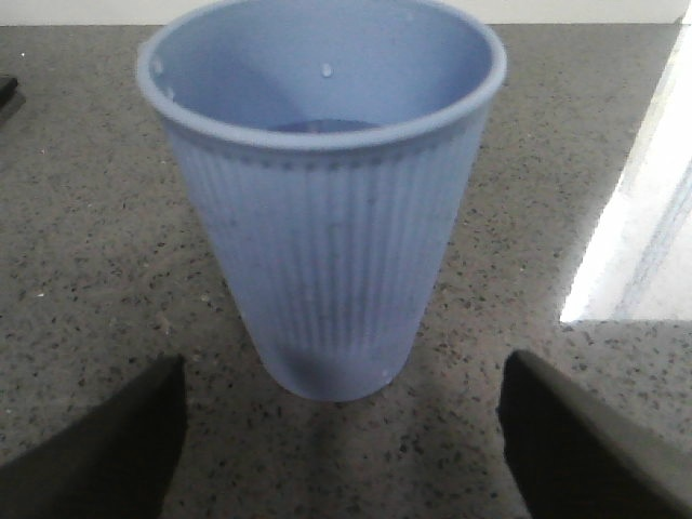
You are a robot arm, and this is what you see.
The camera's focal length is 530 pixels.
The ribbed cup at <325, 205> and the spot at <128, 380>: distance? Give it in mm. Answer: 122 mm
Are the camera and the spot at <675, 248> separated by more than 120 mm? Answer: yes
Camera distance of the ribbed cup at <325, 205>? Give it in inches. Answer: The depth is 4.0 in.
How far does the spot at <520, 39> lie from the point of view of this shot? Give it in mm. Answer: Looks like 401 mm.
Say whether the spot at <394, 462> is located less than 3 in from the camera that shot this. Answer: no
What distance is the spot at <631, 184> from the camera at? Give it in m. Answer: Somewhere near 0.268 m.
